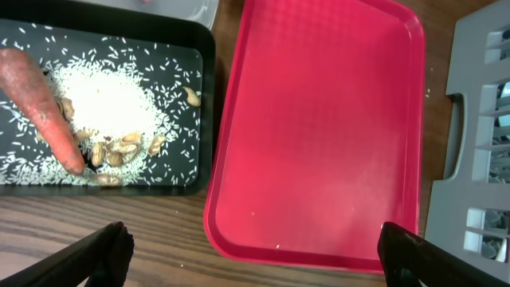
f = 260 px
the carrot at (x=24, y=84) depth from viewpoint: 9.0 inches
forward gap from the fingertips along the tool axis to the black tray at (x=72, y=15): 8.6 inches
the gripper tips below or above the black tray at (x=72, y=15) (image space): below
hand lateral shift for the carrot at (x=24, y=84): left 8.1 inches
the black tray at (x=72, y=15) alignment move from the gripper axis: left 7.3 inches and up 3.0 inches
